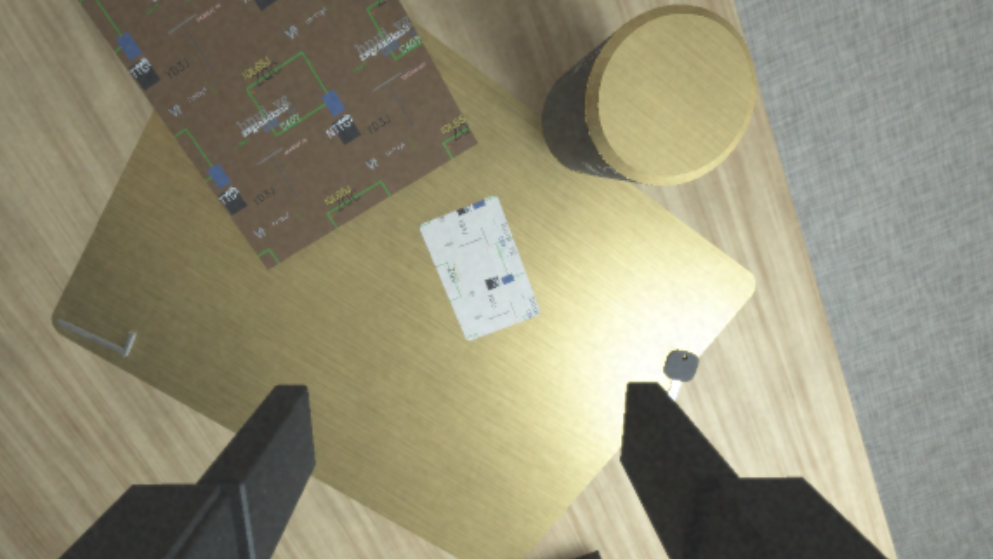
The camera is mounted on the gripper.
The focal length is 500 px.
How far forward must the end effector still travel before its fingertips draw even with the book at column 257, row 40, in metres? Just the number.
0.213
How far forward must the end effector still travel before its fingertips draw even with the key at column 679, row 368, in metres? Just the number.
0.222
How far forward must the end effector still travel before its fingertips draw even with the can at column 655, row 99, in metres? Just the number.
0.103
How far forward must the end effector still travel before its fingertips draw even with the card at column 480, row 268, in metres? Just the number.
0.224
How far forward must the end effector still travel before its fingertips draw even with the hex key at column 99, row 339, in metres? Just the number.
0.221
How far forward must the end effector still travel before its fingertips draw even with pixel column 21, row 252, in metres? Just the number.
0.225
